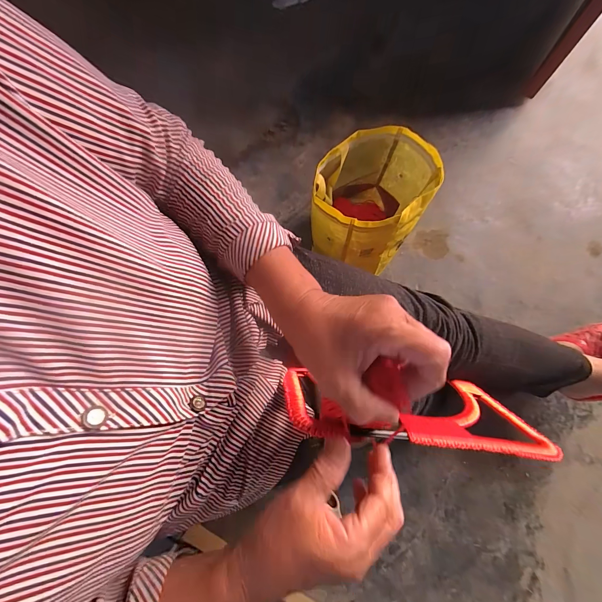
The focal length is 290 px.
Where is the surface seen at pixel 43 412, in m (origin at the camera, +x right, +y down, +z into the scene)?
(-0.150, 0.065, 0.167)

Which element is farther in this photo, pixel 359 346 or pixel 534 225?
pixel 534 225

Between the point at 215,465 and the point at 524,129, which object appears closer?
the point at 215,465

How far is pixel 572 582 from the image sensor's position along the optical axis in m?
0.606

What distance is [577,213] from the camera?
804 mm

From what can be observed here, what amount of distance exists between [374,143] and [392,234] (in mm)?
218

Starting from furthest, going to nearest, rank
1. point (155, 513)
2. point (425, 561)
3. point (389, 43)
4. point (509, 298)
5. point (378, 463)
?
1. point (389, 43)
2. point (509, 298)
3. point (425, 561)
4. point (155, 513)
5. point (378, 463)

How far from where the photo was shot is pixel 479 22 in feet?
3.763

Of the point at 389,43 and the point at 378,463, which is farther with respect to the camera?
the point at 389,43

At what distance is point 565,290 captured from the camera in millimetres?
758

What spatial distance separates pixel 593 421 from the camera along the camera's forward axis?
67.7 centimetres

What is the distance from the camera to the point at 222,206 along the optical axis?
266mm

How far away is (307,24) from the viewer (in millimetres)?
973

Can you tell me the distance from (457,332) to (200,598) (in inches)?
16.29

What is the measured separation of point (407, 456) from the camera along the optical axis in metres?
0.671

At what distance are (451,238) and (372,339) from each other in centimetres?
73.9

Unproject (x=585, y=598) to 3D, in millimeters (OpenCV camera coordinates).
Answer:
(588, 615, 593)

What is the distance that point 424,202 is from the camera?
22.05 inches

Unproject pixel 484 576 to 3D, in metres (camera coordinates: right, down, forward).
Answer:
(0.397, 0.595, 0.618)

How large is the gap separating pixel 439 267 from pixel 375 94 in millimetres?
801

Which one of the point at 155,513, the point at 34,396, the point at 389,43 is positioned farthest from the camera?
the point at 389,43

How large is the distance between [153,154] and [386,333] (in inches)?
9.32

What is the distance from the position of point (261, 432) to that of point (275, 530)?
12.5 cm
